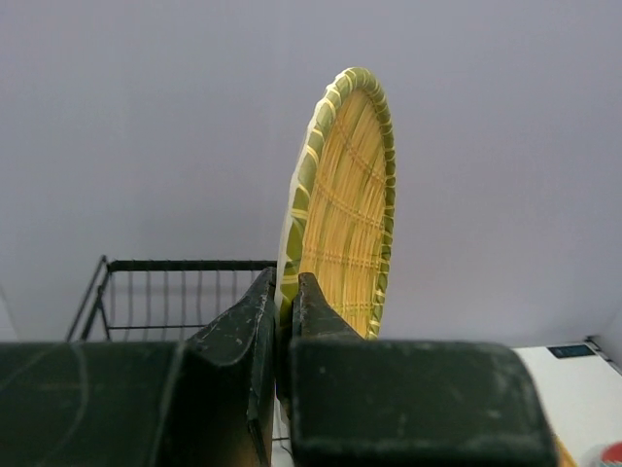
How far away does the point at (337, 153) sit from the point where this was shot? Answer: I'd say 17.6 centimeters.
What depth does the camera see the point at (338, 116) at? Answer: It's 16.3 centimeters away.
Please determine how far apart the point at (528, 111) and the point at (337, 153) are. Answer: Approximately 52.1 centimeters.
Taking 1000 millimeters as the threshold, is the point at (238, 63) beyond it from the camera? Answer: no
